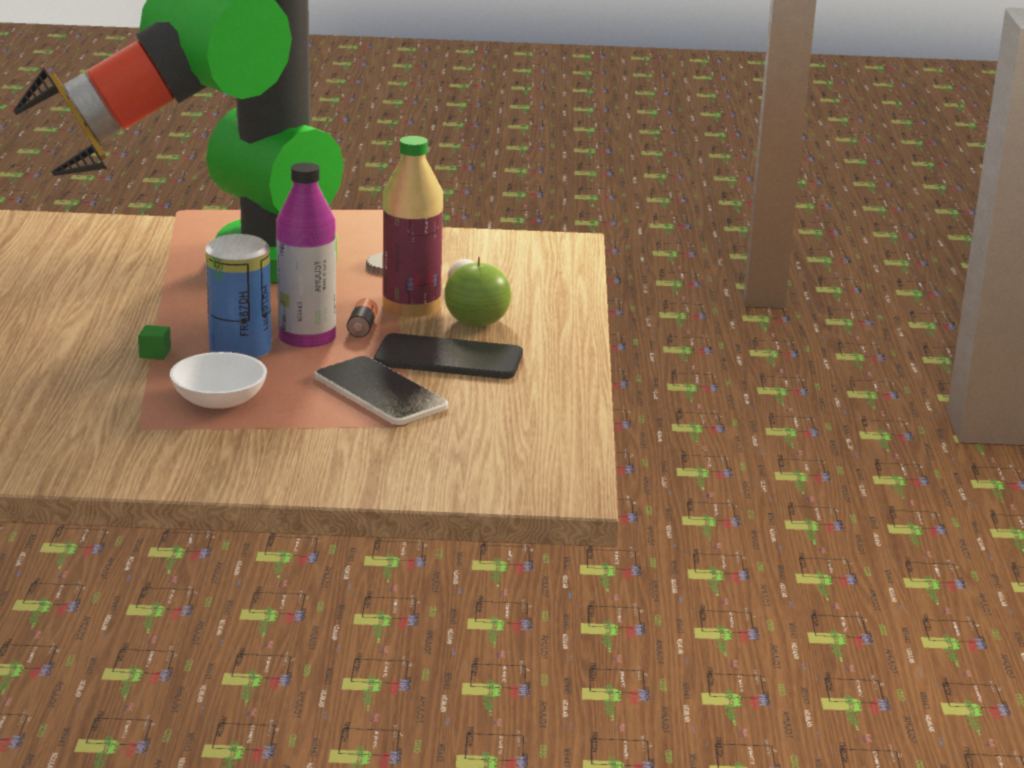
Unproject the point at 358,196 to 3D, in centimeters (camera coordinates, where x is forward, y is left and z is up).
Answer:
(522.4, 41.0, 50.1)

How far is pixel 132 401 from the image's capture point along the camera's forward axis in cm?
196.2

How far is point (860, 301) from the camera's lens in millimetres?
4686

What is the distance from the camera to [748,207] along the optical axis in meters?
5.247

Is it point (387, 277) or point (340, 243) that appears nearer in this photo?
point (387, 277)

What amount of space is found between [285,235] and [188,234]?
14.53 inches

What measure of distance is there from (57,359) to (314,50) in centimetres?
454.8

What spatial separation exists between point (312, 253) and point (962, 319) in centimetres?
229.1

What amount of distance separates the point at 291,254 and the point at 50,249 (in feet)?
1.368

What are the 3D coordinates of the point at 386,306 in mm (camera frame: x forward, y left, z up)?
(2185, 140, 87)

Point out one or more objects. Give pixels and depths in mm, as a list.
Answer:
- bottle (306,262): 2049 mm
- phone (381,390): 1984 mm

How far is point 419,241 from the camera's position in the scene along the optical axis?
213.6cm

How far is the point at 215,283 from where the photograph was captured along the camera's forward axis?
79.36 inches

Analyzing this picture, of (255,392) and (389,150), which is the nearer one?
(255,392)

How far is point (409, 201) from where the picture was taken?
2.115m

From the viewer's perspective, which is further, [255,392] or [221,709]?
[221,709]

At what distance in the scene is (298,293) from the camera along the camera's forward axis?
6.775 ft

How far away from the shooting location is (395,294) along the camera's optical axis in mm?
2167
